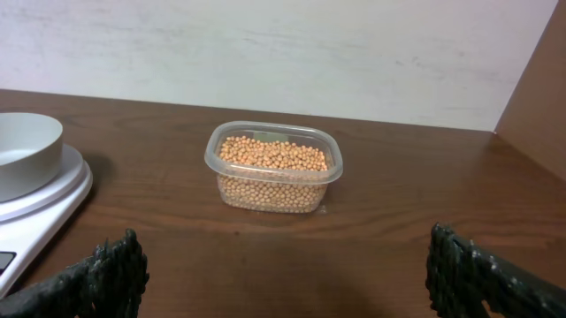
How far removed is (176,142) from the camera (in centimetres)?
47.1

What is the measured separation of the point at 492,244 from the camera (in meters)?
0.345

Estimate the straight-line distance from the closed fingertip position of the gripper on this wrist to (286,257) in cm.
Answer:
21.4

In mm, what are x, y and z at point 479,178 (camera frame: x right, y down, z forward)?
(333, 36, 474)

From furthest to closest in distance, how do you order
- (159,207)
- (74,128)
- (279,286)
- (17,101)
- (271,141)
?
(17,101), (74,128), (271,141), (159,207), (279,286)

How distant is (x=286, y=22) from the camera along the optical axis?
0.531m

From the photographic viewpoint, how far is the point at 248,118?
1.889 ft

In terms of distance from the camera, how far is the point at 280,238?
12.51 inches

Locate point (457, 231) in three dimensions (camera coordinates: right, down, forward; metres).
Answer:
(0.223, 0.094, 0.358)

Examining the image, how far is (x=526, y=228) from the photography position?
0.379 meters

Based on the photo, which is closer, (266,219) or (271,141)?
(266,219)

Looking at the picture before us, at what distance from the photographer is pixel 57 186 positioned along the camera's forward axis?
29.5cm

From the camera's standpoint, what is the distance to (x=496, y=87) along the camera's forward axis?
0.619m

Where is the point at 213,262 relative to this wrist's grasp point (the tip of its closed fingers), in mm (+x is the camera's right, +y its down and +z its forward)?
(-66, 69, 188)

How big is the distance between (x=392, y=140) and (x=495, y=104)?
0.286m

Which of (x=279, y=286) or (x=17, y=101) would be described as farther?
(x=17, y=101)

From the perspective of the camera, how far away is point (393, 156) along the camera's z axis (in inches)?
20.06

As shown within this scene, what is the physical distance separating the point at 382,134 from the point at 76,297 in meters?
0.585

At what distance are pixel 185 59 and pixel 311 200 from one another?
38.8cm

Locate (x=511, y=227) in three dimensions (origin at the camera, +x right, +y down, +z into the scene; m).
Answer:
(0.307, 0.093, 0.377)

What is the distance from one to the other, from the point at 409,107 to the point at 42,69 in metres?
0.742

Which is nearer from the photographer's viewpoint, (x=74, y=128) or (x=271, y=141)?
(x=271, y=141)

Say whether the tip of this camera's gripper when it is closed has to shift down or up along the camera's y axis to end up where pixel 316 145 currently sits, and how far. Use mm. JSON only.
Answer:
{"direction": "up", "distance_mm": 52}

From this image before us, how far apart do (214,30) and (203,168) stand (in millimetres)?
274

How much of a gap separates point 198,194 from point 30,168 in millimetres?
168

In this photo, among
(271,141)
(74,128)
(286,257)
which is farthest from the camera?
(74,128)

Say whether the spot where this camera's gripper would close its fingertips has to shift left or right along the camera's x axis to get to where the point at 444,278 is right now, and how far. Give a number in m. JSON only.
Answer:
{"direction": "right", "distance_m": 0.051}
